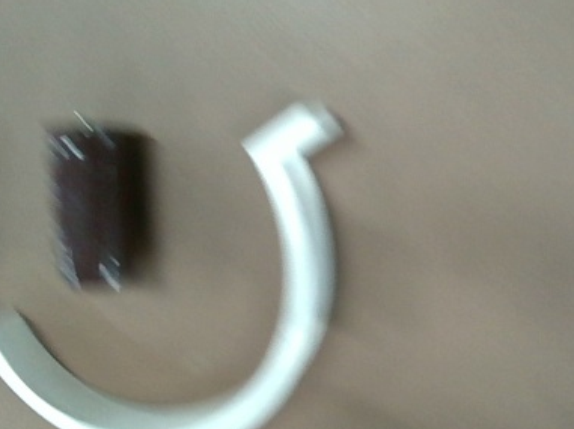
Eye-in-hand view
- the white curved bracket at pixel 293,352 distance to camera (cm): 21
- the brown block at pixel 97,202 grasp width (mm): 31
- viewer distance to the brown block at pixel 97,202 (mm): 219
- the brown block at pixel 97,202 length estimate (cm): 6
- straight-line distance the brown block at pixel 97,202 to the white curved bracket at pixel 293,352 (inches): 4
